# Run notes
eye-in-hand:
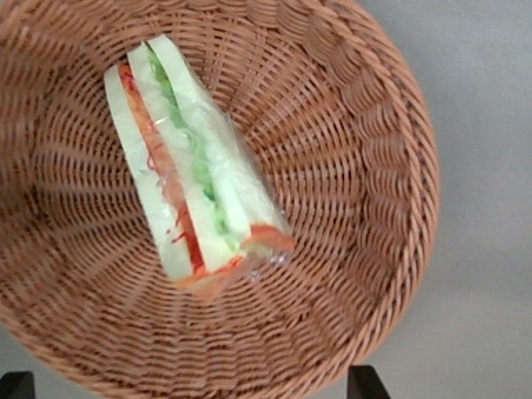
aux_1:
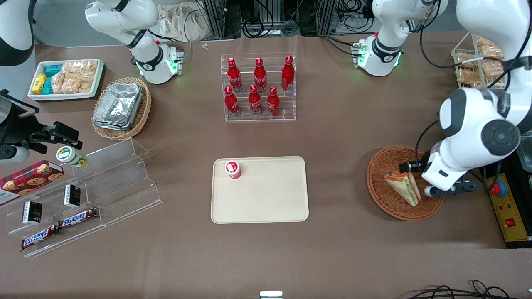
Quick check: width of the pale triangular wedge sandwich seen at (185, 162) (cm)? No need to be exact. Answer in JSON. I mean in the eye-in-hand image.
{"answer_cm": 6}
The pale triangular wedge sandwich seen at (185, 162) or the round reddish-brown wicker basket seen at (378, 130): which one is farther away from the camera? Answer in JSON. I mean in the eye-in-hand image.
{"answer": "round reddish-brown wicker basket"}
